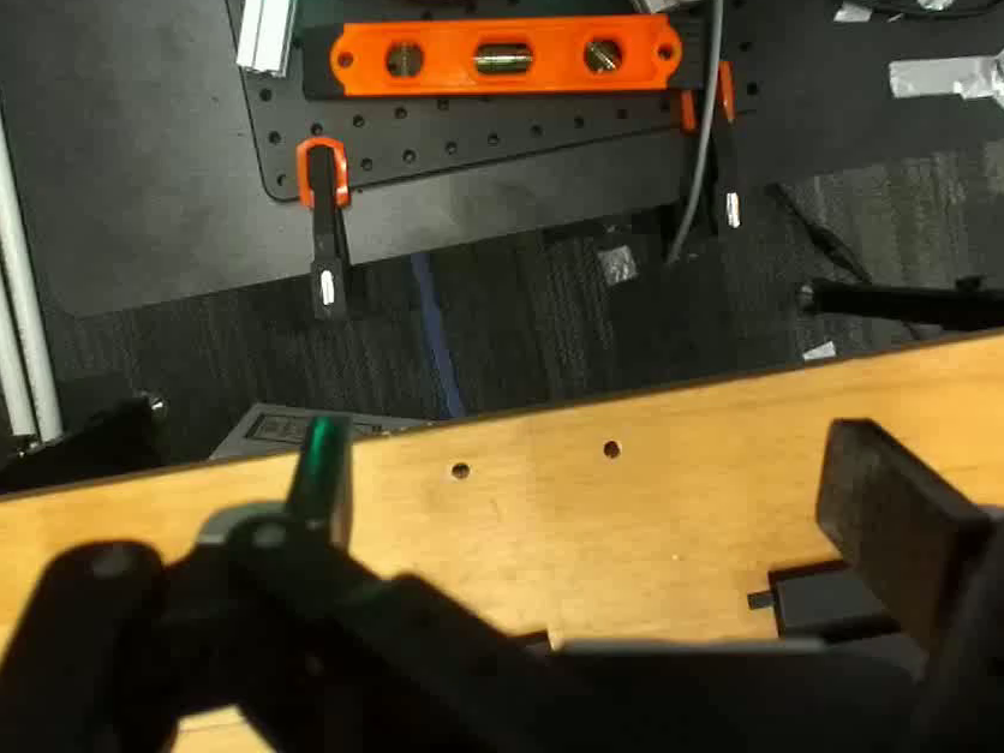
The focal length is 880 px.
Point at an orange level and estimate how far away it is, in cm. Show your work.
Location: (450, 59)
Opposite edges: (330, 60), (683, 52)
Size in the image = sqrt((683 - 330)**2 + (60 - 52)**2) = 353 px
Actual size ~ 20.4 cm
Depth = focal length * actual size / size in the image = 880 * 20.4 / 353 = 50.9 cm
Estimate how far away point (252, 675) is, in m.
0.12
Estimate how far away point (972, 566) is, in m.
0.10
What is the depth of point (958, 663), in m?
0.08
